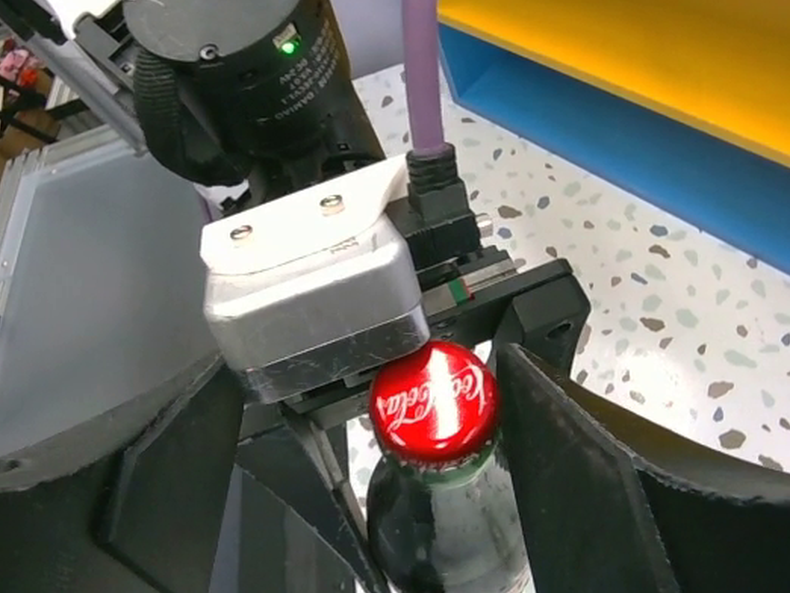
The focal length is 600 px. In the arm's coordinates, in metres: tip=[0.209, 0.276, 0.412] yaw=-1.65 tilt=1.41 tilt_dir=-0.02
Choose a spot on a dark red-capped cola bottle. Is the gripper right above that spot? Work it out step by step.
Dark red-capped cola bottle: at (442, 513)
Where the gripper would land: (369, 355)
Gap right in the picture: about 0.008 m
Gap up in the picture: about -0.032 m
Picture right, in the arm's axes = (cos(yaw), sin(yaw)) = (cos(-1.65), sin(-1.65)) = (-0.079, -0.997)
Picture up, in the arm's axes = (-sin(yaw), cos(yaw)) = (0.997, -0.079)
Move = gap right * picture right + gap up * picture up = 0.008 * (-0.079, -0.997) + (-0.032) * (0.997, -0.079) = (-0.033, -0.005) m
Target = tip + move = (0.209, 0.276) + (-0.033, -0.005) = (0.176, 0.271) m
Length of the move = sqrt((-0.033)^2 + (-0.005)^2) = 0.033 m
Lined up (within 0.02 m)? 0.033 >= 0.02, so no
